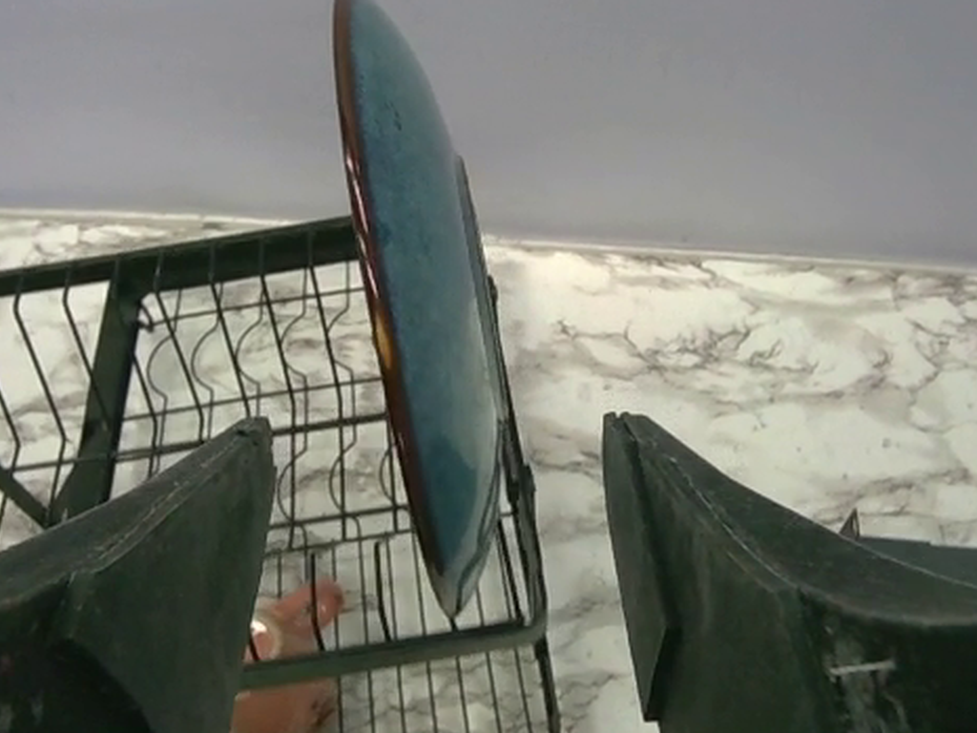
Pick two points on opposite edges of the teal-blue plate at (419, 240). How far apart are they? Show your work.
True span: about 16.9 cm
Edge pixels: (375, 4), (479, 576)
Span in pixels = sqrt((479 - 375)^2 + (576 - 4)^2) = 581 px
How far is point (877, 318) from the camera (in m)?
0.65
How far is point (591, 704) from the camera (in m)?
0.49
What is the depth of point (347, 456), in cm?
60.2
